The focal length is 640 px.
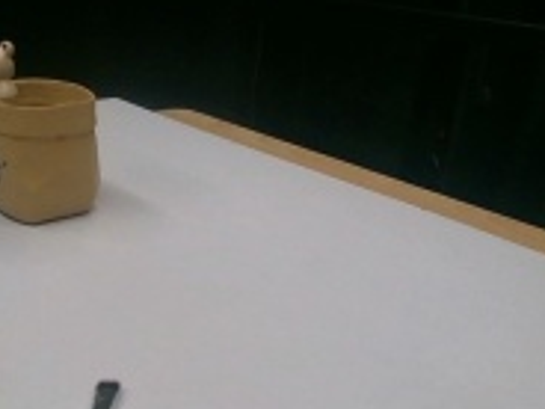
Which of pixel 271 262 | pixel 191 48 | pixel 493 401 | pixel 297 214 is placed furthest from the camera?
pixel 191 48

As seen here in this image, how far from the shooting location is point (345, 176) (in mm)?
605

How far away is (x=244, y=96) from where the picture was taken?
1.55m

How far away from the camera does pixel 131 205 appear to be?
0.44 meters

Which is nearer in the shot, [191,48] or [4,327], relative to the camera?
[4,327]

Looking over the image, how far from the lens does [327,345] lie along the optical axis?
0.31 metres

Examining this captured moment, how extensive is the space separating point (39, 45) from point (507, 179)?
49.44 inches

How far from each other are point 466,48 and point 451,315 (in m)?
1.28

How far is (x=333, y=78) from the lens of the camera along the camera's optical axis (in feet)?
5.18

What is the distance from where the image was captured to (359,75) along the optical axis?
1561mm

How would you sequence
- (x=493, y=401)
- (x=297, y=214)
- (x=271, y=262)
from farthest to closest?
(x=297, y=214)
(x=271, y=262)
(x=493, y=401)

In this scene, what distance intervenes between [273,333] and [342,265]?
0.304 ft

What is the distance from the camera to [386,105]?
1576 mm

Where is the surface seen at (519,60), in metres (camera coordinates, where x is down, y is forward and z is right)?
(-0.342, 1.625, 0.582)

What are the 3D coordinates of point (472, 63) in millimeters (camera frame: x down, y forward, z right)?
(-321, 1545, 450)

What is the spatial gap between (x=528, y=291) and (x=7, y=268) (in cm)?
29.7

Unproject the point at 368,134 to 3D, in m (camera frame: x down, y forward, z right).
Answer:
(-0.169, 1.613, 0.227)

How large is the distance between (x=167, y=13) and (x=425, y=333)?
1.09m

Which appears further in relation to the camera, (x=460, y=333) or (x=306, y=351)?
(x=460, y=333)

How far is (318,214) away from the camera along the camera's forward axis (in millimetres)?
463

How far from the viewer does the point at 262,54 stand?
158.9 cm

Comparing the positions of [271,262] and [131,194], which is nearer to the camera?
[271,262]

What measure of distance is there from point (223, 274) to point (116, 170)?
7.26 inches
